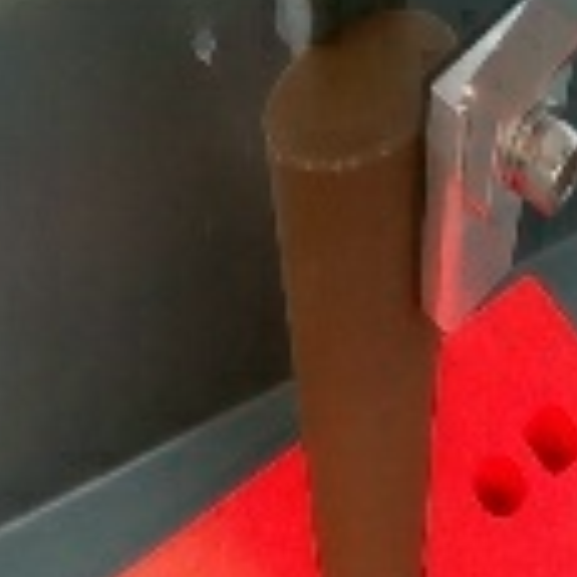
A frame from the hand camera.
**Question:** How far does the camera sit from the spot at (228, 27)? Answer in centimetres. Digits only.
**Answer:** 26.4

**Question:** how far the spot at (263, 393) from the spot at (388, 428)
Answer in centimetres. Digits only.
**Answer:** 17.2

**Question:** How far off is the spot at (343, 469) from whoever took this picture? Answer in centimetres. Digits only.
**Answer:** 17.2

**Question:** What's the range from the camera to the spot at (97, 117)? Answer in centimetres. Digits only.
**Answer:** 26.0

**Question:** Of the spot at (263, 393) and the spot at (388, 428), which is a longer way from the camera?
**Answer:** spot at (263, 393)

